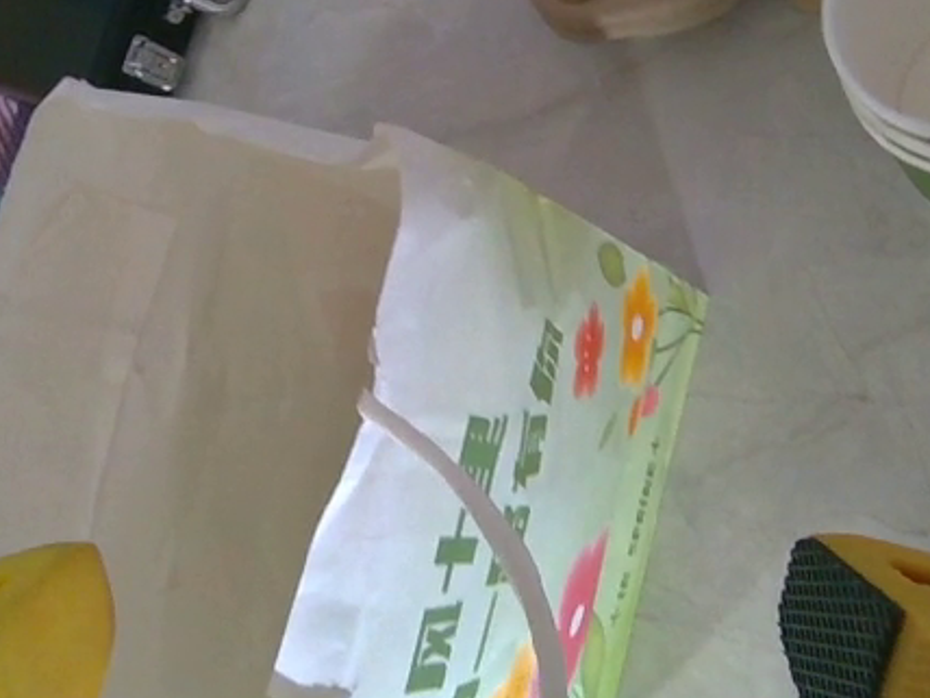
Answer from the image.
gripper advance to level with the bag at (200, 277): 5.1 inches
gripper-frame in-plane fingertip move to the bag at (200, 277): 2.5 inches to the left, then 1.1 inches down
